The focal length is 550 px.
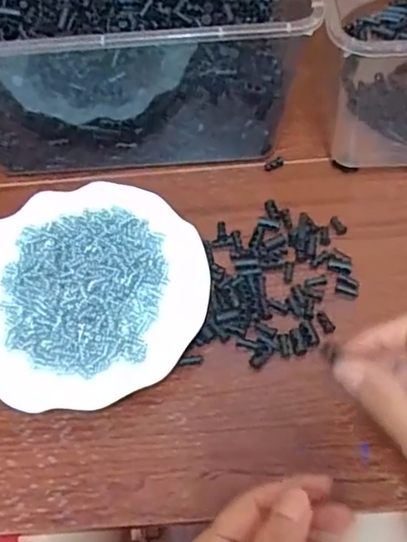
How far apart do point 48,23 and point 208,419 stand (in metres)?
0.360

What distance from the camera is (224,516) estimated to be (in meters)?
0.311

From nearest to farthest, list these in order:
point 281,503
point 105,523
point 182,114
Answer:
point 281,503 < point 105,523 < point 182,114

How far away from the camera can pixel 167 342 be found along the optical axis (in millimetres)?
385

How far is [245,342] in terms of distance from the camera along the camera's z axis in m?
0.398

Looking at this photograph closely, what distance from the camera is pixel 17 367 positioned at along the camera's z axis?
1.237 ft

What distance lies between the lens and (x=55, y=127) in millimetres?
442

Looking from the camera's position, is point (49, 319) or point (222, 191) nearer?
point (49, 319)

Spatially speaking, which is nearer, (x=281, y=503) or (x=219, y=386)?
(x=281, y=503)

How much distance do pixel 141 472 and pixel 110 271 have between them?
0.477 ft

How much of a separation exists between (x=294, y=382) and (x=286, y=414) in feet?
0.075

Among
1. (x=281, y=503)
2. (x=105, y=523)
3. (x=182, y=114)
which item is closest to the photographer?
(x=281, y=503)

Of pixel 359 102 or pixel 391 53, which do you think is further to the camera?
pixel 359 102

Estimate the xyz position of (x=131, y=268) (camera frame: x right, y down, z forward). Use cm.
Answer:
(-5.5, -0.2, 42.0)

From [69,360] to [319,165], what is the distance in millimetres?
264

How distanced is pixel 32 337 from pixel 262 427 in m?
0.173

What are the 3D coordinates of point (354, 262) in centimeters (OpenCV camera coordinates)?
(11.6, -0.7, 43.1)

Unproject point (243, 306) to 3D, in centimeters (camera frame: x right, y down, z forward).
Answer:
(2.9, 2.6, 40.9)

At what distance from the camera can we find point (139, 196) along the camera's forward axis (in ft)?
1.473

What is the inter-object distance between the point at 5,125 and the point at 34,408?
222 mm

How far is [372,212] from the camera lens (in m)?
0.455

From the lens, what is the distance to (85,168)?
1.586 feet

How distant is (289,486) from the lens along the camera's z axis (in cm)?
30.5
